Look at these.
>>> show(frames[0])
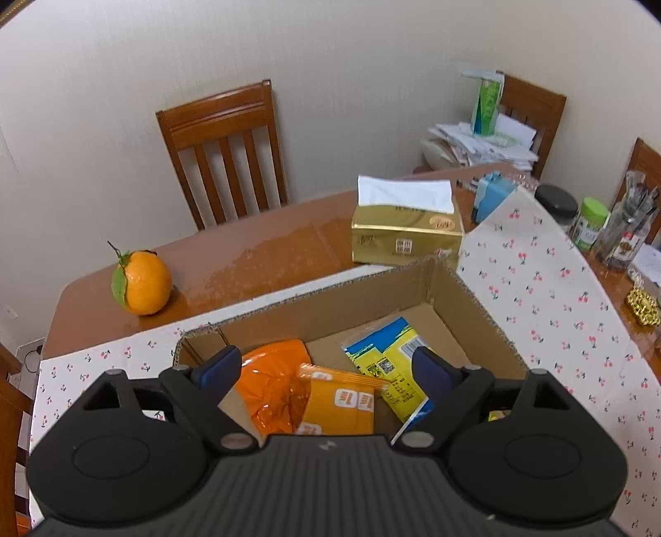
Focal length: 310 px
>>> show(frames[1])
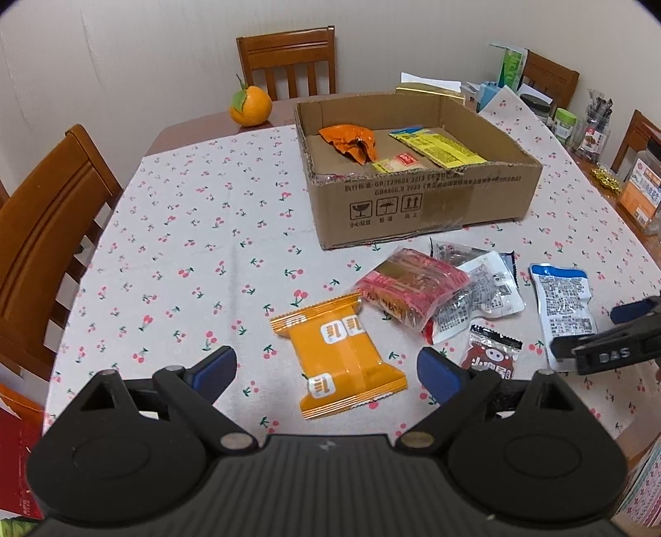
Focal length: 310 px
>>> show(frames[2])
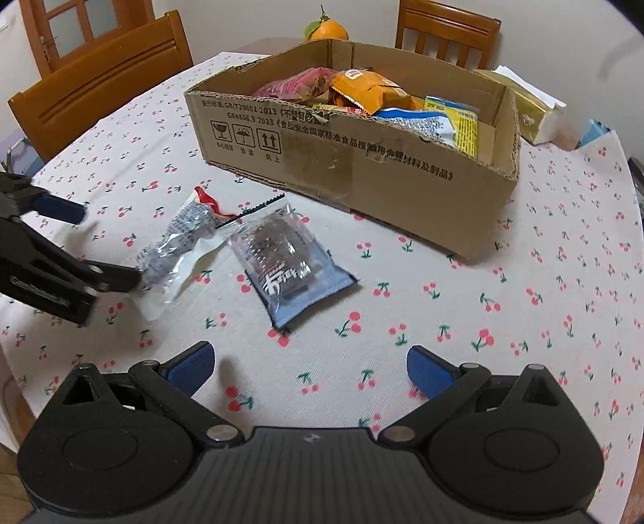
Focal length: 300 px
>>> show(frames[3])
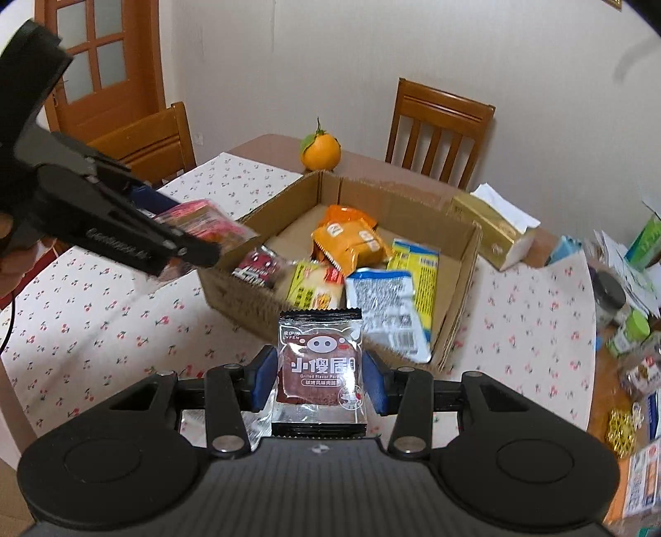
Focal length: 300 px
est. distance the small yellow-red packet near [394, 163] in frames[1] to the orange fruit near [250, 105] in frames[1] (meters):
0.31
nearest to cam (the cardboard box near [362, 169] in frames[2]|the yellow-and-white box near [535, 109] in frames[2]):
cardboard box
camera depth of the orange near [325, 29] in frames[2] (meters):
0.39
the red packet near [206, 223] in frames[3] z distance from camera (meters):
0.20
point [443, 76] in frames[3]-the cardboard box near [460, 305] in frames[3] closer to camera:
cardboard box near [460, 305] in frames[3]
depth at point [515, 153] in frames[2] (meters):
0.15
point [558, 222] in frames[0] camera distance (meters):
0.33
